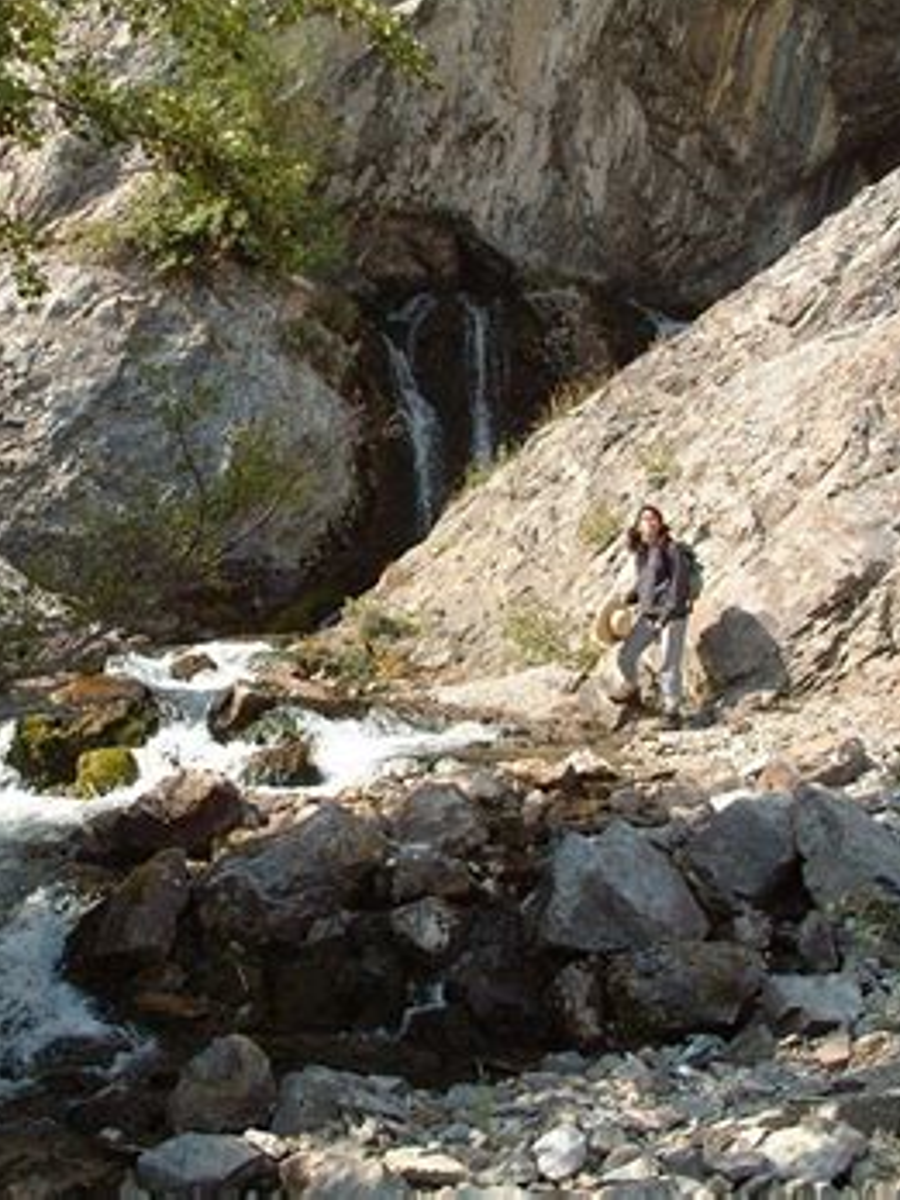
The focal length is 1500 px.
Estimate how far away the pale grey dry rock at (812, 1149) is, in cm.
541.0
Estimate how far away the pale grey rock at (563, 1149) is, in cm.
602.0
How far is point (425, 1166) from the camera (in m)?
6.00
